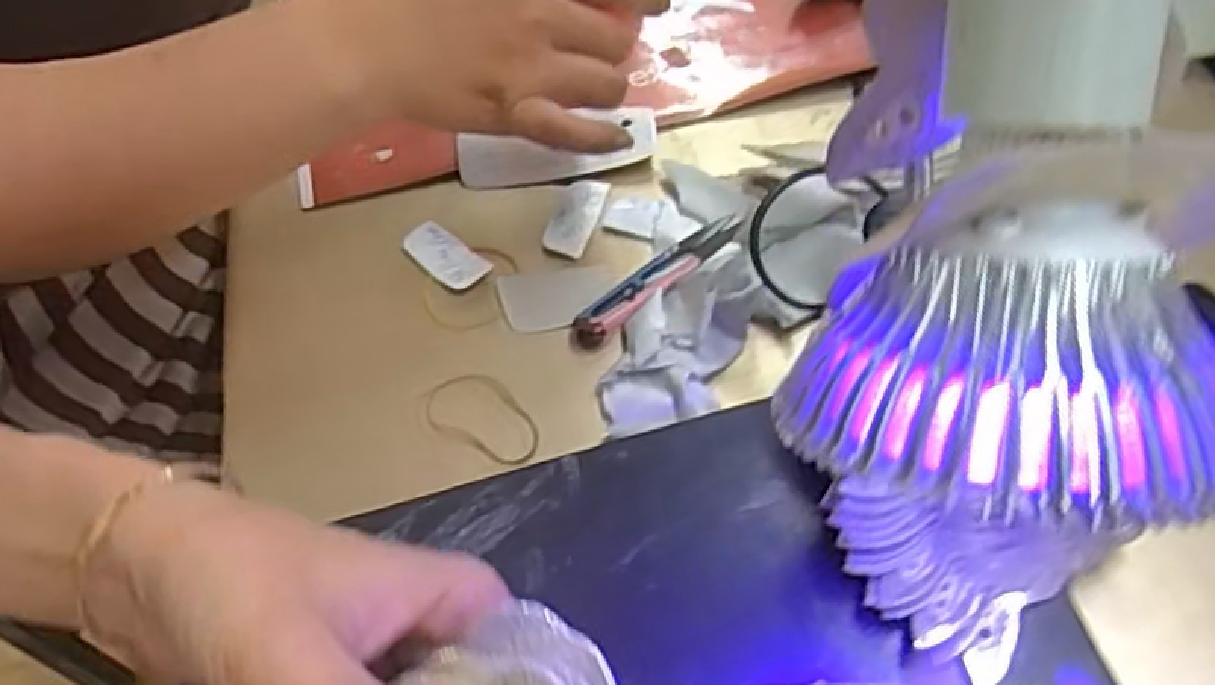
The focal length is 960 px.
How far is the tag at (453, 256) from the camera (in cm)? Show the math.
Endpoints: (409, 232), (478, 282)
Real span ~ 4.2 cm
Span in the image = sqrt((478 - 409)**2 + (282 - 232)**2) = 85 px
Distance = focal length * real span / span in the image = 960 * 4.2 / 85 = 47.4 cm
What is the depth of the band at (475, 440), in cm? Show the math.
Endpoints: (425, 392), (537, 452)
Real span ~ 5.5 cm
Span in the image = sqrt((537 - 425)**2 + (452 - 392)**2) = 127 px
Distance = focal length * real span / span in the image = 960 * 5.5 / 127 = 41.6 cm
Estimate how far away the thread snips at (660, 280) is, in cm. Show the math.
Endpoints: (575, 343), (737, 215)
Real span ~ 9.7 cm
Span in the image = sqrt((737 - 575)**2 + (343 - 215)**2) = 206 px
Distance = focal length * real span / span in the image = 960 * 9.7 / 206 = 45.2 cm
